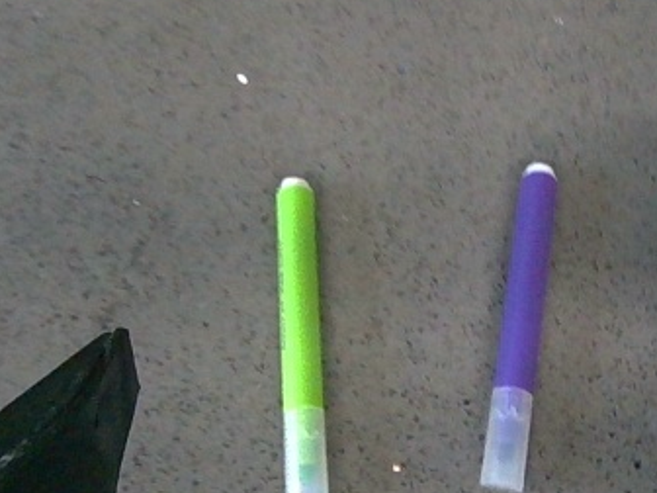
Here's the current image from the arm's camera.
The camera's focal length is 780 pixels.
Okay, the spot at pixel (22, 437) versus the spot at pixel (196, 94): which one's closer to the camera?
the spot at pixel (22, 437)
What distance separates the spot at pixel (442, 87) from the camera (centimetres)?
roughly 36.0 centimetres
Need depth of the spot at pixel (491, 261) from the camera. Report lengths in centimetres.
roughly 32.3 centimetres
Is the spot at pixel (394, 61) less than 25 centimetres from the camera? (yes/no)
no
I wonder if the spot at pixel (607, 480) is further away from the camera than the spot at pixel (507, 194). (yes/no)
no
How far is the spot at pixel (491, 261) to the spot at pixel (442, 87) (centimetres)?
roughly 9.0 centimetres
